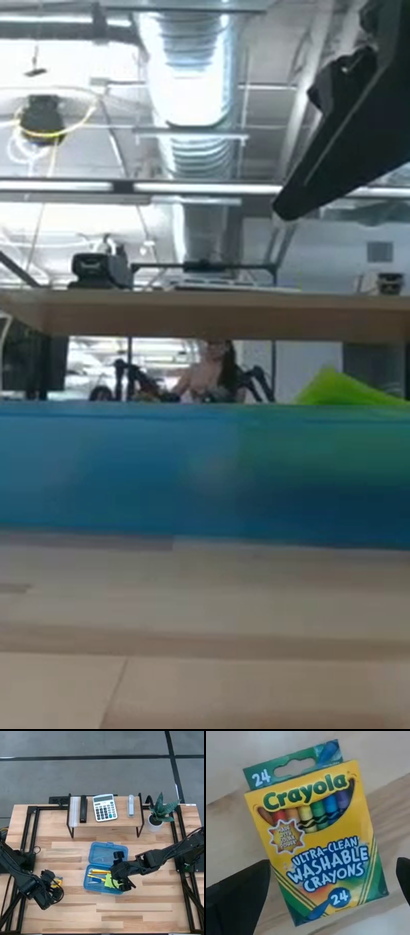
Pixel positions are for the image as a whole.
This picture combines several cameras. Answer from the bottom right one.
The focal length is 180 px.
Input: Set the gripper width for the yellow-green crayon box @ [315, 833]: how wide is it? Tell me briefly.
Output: It measures about 70 millimeters.
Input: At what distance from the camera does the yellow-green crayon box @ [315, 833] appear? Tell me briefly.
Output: Depth: 115 millimeters.
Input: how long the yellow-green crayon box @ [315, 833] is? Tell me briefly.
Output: I make the yellow-green crayon box @ [315, 833] about 117 millimeters.
